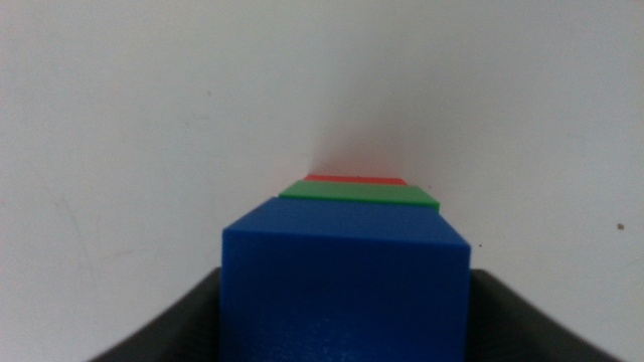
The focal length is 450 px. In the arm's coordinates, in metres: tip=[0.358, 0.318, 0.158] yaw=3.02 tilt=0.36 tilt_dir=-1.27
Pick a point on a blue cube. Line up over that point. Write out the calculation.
Blue cube: at (347, 293)
Going straight down, the gripper lands at: (347, 301)
Gap right in the picture ≈ 0.003 m
Gap up in the picture ≈ 0.009 m
Picture right, in the arm's axes = (cos(yaw), sin(yaw)) = (cos(3.02), sin(3.02)) = (-0.993, 0.121)
Picture up, in the arm's axes = (-sin(yaw), cos(yaw)) = (-0.121, -0.993)
Move = gap right × picture right + gap up × picture up = 0.003 × (-0.993, 0.121) + 0.009 × (-0.121, -0.993) = (-0.004, -0.009) m
New position = tip + move = (0.358, 0.318) + (-0.004, -0.009) = (0.354, 0.309) m
Length of the move = √((-0.004)² + (-0.009)²) = 0.010 m
Lined up before the move (within 0.02 m)? 0.010 < 0.02, so yes
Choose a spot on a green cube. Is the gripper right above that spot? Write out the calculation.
Green cube: at (359, 194)
Going straight down, the gripper lands at: (347, 301)
Gap right in the picture ≈ 0.000 m
Gap up in the picture ≈ 0.025 m
Picture right, in the arm's axes = (cos(yaw), sin(yaw)) = (cos(3.02), sin(3.02)) = (-0.993, 0.121)
Picture up, in the arm's axes = (-sin(yaw), cos(yaw)) = (-0.121, -0.993)
Move = gap right × picture right + gap up × picture up = 0.000 × (-0.993, 0.121) + 0.025 × (-0.121, -0.993) = (-0.003, -0.025) m
New position = tip + move = (0.358, 0.318) + (-0.003, -0.025) = (0.355, 0.293) m
Length of the move = √((-0.003)² + (-0.025)²) = 0.025 m
Lined up (within 0.02 m)? 0.025 ≥ 0.02, so no
